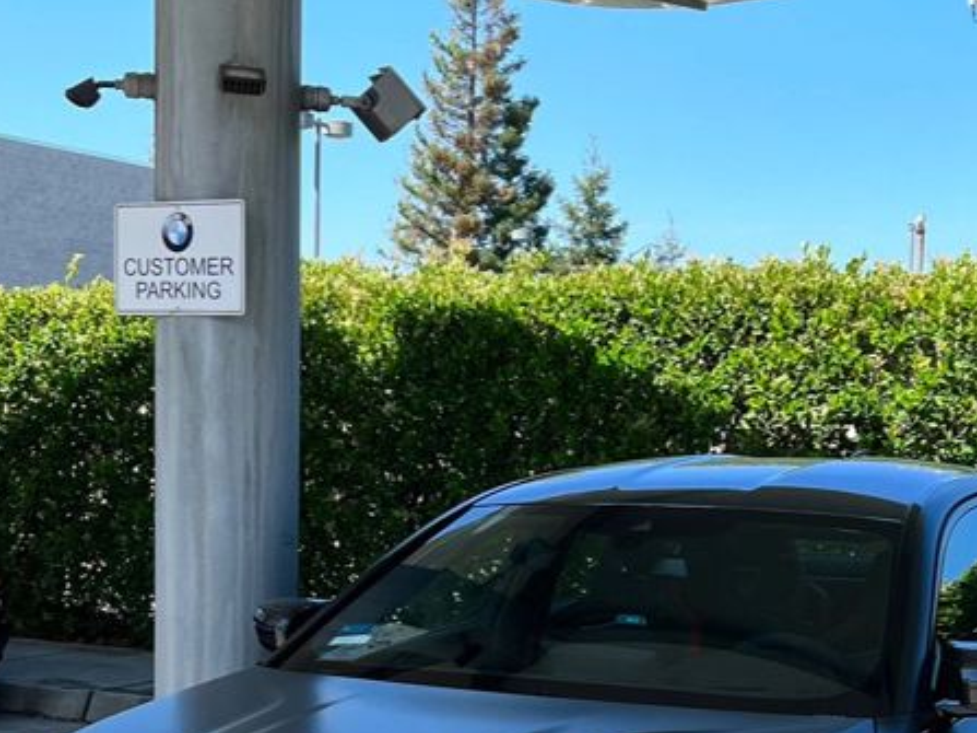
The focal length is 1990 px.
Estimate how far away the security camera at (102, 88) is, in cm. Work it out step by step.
Edge pixels: (64, 96), (157, 85)
Physical span ≈ 36.6 cm
Apparent span = √((157 - 64)² + (96 - 85)²) = 94 px
Distance from the camera = focal length · physical span / apparent span = 1990 · 36.6 / 94 = 774.8 cm
